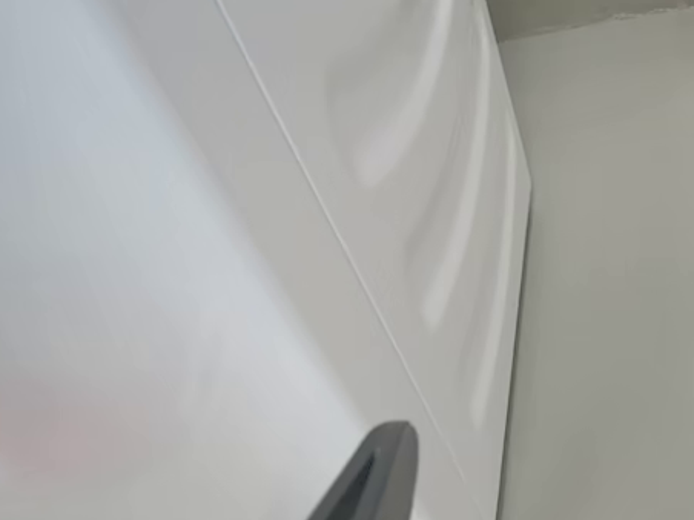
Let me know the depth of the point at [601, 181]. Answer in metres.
0.676
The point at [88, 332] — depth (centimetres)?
30.2
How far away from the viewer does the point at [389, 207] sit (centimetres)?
35.9
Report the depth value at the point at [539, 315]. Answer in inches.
23.0
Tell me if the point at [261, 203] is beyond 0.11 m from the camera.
Yes
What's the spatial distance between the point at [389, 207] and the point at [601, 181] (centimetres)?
38.5
